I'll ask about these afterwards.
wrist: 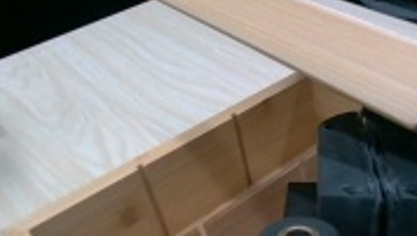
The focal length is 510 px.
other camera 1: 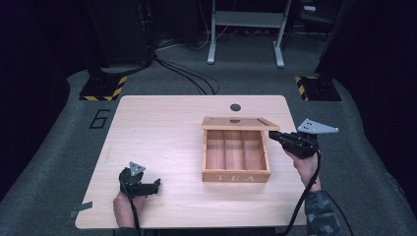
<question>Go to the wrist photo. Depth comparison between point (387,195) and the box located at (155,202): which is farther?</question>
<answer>The box located at (155,202).</answer>
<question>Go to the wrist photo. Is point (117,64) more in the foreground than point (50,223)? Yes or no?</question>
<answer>No.</answer>
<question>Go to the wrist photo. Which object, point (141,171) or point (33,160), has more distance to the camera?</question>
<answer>Point (33,160).</answer>
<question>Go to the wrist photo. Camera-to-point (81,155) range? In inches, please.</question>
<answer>18.8 inches.</answer>
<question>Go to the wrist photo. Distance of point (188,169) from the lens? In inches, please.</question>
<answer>13.5 inches.</answer>
